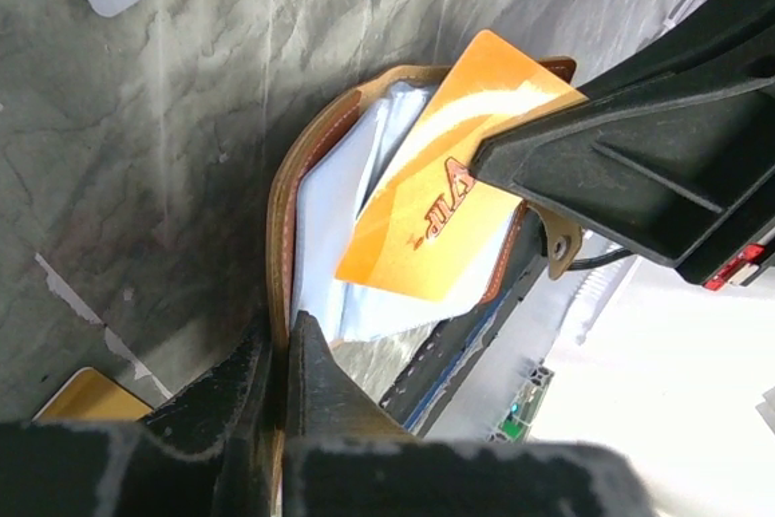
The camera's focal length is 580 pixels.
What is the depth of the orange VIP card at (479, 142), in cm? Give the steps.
Real size: about 8.2 cm
Opposite edges: (387, 290), (531, 59)
Apparent size = sqrt((531 - 387)^2 + (290 - 59)^2) = 272 px
Distance from the camera = focal length * real size / apparent size = 580 * 8.2 / 272 = 17.5 cm
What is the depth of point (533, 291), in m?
0.522
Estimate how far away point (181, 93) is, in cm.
11.1
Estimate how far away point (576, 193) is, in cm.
18.8
